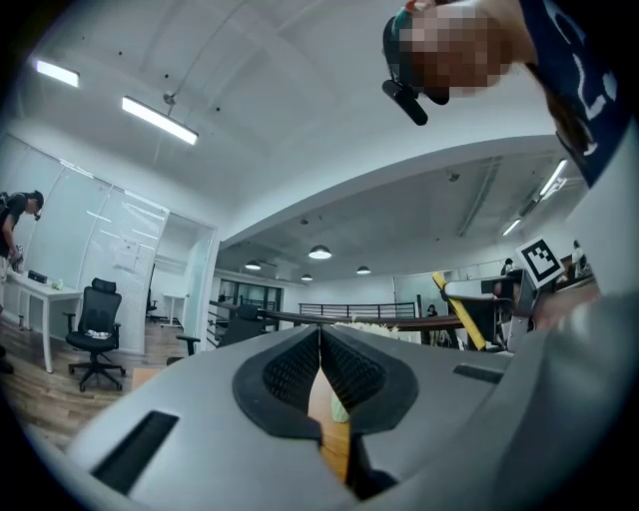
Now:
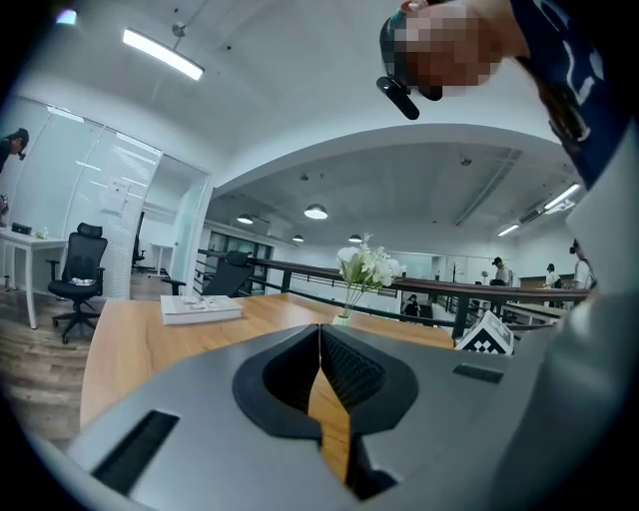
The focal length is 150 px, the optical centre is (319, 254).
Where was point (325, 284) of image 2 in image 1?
hidden
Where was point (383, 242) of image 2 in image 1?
[392, 268]
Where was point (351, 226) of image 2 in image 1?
[357, 258]
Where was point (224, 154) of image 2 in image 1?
[227, 208]
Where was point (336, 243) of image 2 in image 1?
[345, 276]
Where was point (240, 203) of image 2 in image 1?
[246, 250]
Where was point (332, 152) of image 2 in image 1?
[325, 201]
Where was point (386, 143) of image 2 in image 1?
[374, 185]
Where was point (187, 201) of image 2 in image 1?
[196, 252]
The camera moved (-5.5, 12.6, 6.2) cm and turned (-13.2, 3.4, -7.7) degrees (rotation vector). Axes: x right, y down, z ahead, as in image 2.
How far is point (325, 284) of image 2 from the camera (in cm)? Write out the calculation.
Same point in image 1: hidden, so can't triangulate
Depth ≈ 787.8 cm
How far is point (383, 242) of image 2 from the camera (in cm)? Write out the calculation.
Same point in image 1: (392, 268)
Lens distortion: small
With the camera's turn undone = (392, 268) rotated by (13.2, -3.4, 7.7) degrees = (381, 242)
Shift in x = 381 − 383 = -2 px, too small to triangulate
Depth ≈ 650.1 cm
